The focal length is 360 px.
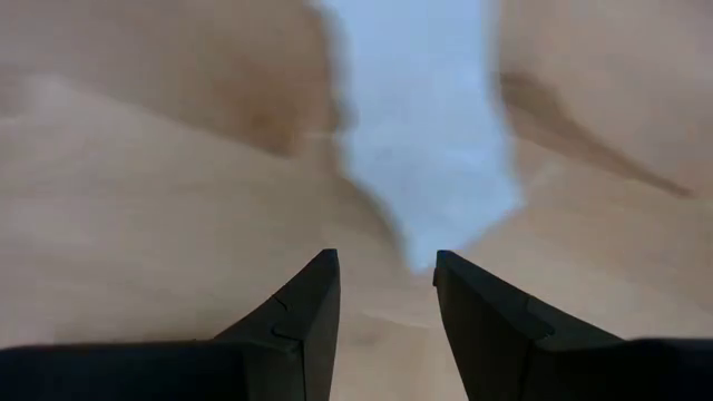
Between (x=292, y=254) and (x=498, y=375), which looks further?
(x=292, y=254)

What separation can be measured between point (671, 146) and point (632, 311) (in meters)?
0.080

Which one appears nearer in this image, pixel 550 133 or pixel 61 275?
pixel 61 275

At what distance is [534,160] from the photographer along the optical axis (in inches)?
5.21

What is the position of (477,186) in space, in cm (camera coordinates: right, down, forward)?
(4.2, -0.6, 12.9)

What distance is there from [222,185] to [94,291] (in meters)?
0.049

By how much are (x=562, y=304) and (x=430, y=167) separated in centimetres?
9.4

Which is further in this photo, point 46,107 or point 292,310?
point 46,107

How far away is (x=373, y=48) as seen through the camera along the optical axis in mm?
105

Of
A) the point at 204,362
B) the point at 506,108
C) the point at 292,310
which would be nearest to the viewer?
the point at 204,362

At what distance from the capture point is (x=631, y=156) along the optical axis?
144 millimetres

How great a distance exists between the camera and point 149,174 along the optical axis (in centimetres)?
10.0

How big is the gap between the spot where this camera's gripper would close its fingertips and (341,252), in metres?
0.021

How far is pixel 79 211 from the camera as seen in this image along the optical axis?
0.323 feet

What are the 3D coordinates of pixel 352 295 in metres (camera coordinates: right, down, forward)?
(-0.002, 0.033, 0.129)

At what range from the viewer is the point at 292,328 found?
0.199ft

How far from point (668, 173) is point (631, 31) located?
0.212 ft

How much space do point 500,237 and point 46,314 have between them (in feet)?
0.495

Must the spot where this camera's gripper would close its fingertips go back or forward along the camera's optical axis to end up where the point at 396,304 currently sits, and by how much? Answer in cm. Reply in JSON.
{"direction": "forward", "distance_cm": 2.6}

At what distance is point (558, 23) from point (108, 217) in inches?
6.01

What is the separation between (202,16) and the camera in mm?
93

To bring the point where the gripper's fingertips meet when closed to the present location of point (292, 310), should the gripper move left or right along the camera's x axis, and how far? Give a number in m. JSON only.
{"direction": "left", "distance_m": 0.023}

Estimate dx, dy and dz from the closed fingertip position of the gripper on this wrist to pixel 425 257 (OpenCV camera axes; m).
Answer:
(0.014, 0.001, 0.022)

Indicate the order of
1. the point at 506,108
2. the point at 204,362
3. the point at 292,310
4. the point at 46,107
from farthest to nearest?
the point at 506,108
the point at 46,107
the point at 292,310
the point at 204,362

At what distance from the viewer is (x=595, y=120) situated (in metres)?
0.135

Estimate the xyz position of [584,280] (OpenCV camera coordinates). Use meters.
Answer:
(0.099, 0.034, 0.158)

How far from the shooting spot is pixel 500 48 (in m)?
0.117
